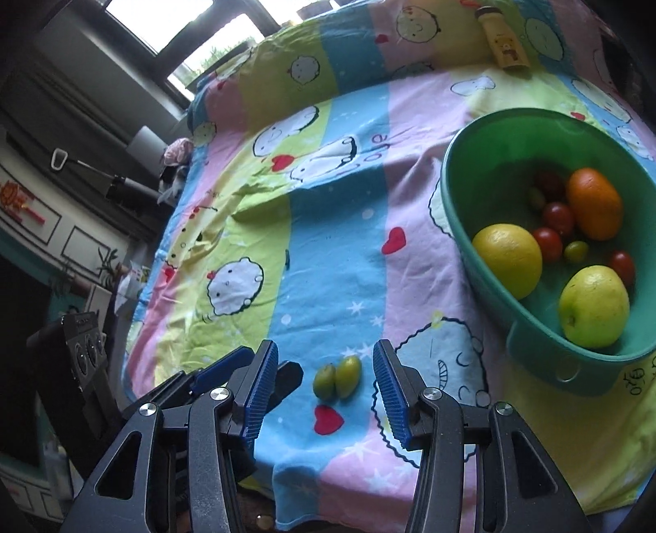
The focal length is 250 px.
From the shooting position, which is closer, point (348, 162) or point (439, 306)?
point (439, 306)

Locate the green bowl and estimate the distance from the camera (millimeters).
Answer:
[463, 164], 152 millimeters

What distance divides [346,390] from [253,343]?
12.0 centimetres

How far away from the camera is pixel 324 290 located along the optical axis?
9.51 inches

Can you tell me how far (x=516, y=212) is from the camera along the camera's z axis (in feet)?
0.56

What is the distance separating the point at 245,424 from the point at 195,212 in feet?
1.58

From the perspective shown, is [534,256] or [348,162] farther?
[348,162]

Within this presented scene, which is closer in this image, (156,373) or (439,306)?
(439,306)

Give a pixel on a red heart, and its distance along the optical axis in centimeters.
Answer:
(327, 419), 17.9 centimeters

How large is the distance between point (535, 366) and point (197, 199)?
61.3 centimetres

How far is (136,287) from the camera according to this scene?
891 millimetres

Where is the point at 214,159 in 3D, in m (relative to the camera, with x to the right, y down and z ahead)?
(-0.283, -0.308, 0.544)

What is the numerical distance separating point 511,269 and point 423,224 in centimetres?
8.7

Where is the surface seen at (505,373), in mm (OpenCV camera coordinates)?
(118, 61, 127)

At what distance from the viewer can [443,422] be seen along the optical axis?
0.06 metres

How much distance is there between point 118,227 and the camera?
1776 millimetres

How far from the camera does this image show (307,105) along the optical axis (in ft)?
1.52

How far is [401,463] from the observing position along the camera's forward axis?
12.2 cm

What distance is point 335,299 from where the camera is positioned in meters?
0.23
